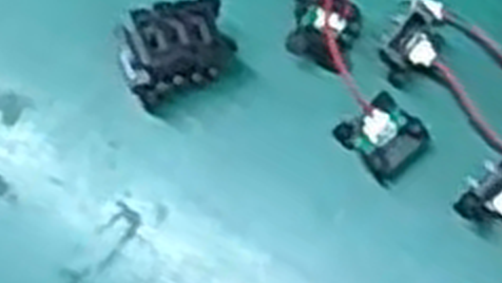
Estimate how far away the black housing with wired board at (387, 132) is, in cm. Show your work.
Endpoints: (343, 119), (400, 176)
Physical size ≈ 2.4 cm
Apparent size = sqrt((400 - 343)^2 + (176 - 119)^2) = 81 px
Focal length ≈ 1370 px
Depth = focal length * physical size / apparent size = 1370 * 2.4 / 81 = 40.6 cm
